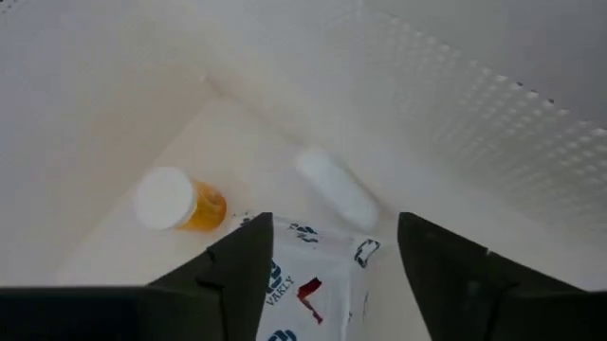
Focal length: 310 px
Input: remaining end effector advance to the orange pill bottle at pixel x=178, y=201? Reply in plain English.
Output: 10.0 cm from the fingertips.
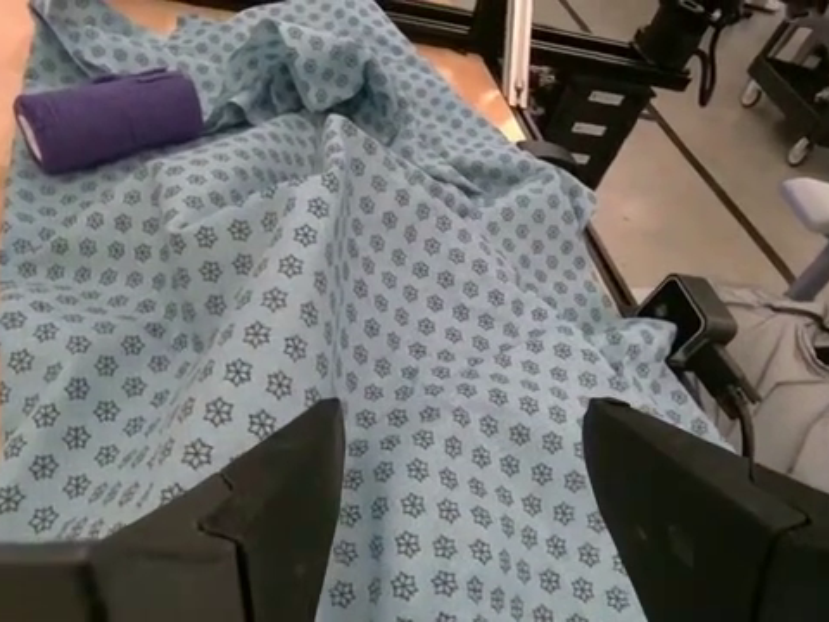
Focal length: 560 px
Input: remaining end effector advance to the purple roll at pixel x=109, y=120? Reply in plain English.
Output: 26.9 cm from the fingertips.
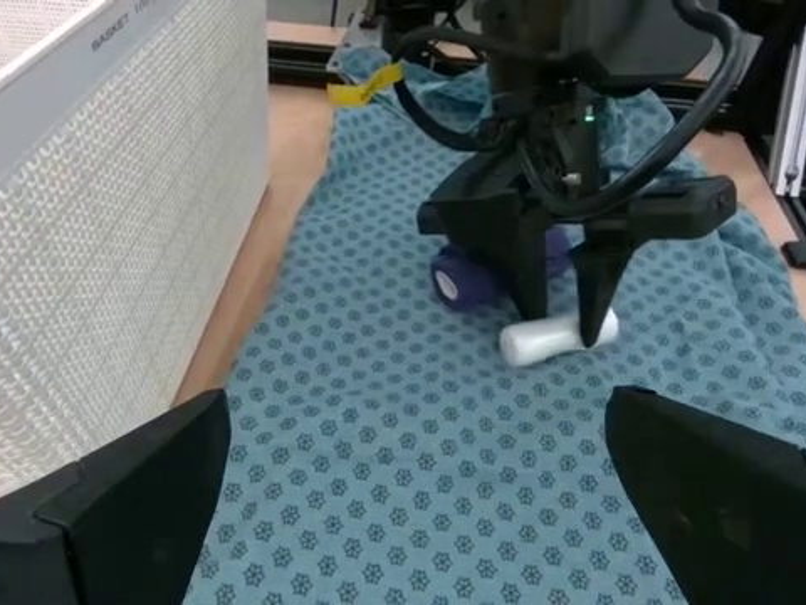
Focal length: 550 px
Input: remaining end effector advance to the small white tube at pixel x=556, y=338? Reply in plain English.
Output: 21.4 cm from the fingertips.
